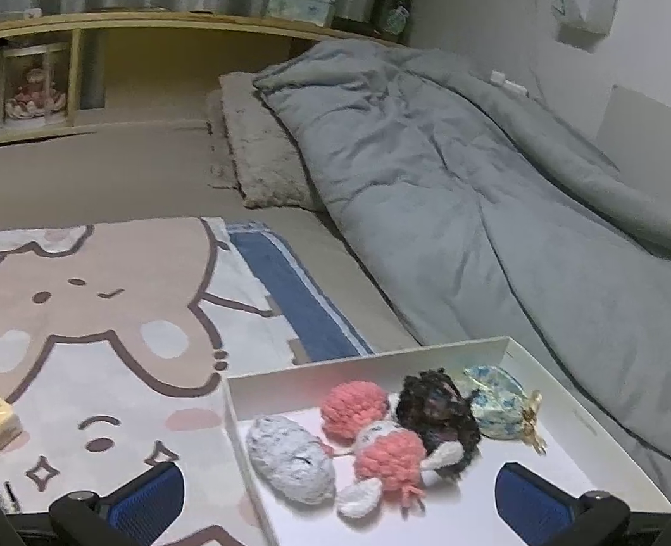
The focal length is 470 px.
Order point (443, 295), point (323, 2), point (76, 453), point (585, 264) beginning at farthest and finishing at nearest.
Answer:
1. point (323, 2)
2. point (443, 295)
3. point (585, 264)
4. point (76, 453)

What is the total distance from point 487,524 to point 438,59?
3.187 ft

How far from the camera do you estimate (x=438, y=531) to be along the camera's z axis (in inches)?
12.38

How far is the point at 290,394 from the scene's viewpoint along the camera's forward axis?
394 mm

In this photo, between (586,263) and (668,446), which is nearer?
(668,446)

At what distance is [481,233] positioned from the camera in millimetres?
611

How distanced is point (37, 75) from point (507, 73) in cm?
121.2

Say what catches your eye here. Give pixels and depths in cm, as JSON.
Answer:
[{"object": "shelf", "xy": [76, 79], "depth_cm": 93.4}, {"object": "fluffy pillow", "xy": [259, 154], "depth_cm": 86.9}, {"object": "dark scrunchie", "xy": [435, 411], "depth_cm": 36.3}, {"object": "cartoon blanket", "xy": [74, 306], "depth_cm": 47.5}, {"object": "rumpled grey duvet", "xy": [530, 197], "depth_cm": 67.3}, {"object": "grey knitted toy", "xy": [290, 462], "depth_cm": 31.4}]

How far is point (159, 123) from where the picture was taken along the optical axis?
1100 mm

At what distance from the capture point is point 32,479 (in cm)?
28.3

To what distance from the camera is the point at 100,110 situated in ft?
3.84

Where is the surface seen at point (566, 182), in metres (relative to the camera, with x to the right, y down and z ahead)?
(0.397, -0.171, 0.748)

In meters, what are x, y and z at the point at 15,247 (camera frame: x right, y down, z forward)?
(-0.436, -0.054, 0.542)

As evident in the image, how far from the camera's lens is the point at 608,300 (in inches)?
17.94

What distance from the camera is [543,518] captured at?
0.10 meters

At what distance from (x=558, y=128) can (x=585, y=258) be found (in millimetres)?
503

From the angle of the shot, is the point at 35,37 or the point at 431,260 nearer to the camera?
the point at 431,260

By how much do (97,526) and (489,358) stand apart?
473mm
